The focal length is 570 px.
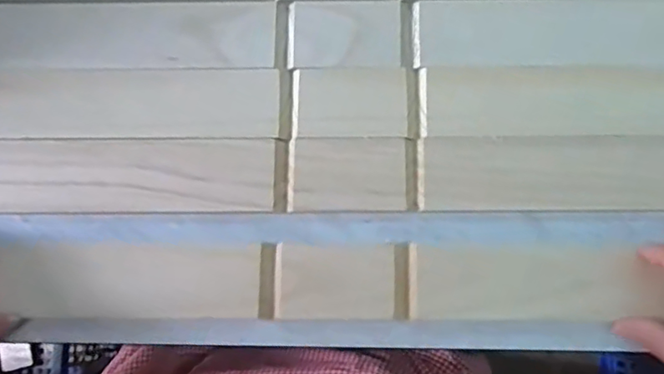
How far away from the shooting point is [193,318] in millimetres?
432

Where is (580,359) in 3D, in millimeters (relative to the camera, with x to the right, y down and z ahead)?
(466, 323, 1008)

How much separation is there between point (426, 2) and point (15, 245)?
1.217 ft

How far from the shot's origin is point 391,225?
1.383 ft

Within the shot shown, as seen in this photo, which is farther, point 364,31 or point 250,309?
point 364,31

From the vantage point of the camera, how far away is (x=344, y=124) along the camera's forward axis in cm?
44.4

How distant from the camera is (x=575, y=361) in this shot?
1000 millimetres

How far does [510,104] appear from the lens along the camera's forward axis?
44.4cm

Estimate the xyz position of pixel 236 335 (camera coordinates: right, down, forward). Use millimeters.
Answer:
(-70, 111, 424)

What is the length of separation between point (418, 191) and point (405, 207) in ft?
0.052

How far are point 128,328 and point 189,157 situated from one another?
0.138 m

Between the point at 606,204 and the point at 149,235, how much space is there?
34.9cm

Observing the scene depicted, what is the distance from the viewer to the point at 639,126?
0.428 m

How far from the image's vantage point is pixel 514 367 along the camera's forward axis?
98.1 cm

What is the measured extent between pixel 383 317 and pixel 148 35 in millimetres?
288

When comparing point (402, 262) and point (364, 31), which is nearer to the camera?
point (402, 262)

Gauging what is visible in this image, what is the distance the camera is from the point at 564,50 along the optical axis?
45.3 cm

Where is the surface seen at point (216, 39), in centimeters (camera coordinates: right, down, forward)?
(-9.0, -11.6, 46.7)

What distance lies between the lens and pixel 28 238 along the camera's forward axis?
452 mm

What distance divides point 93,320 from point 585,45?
1.456ft
